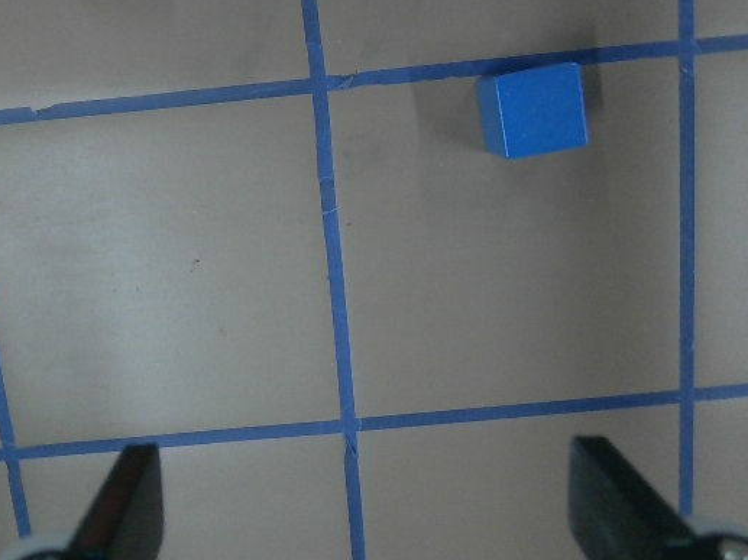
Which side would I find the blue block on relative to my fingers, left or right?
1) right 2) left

1) right

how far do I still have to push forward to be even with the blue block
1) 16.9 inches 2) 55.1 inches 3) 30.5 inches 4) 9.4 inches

4) 9.4 inches

